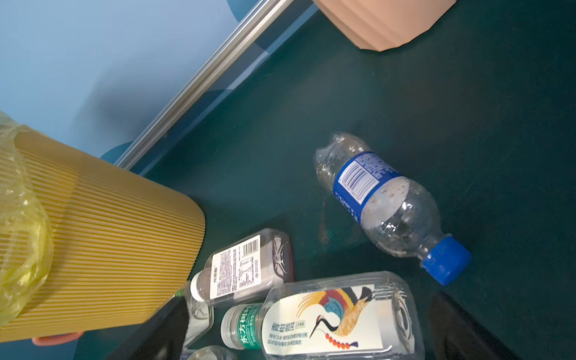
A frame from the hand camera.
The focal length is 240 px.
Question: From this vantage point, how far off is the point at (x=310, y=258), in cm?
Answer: Its depth is about 29.2 centimetres.

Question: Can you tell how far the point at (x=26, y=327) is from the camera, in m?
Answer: Close to 0.313 metres.

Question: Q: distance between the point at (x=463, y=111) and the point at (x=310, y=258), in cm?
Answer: Roughly 21.6 centimetres.

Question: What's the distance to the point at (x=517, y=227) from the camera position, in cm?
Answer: 17.7 centimetres.

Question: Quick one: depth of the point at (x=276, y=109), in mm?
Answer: Roughly 436 millimetres from the viewpoint.

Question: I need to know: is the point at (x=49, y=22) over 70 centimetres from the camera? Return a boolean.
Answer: false

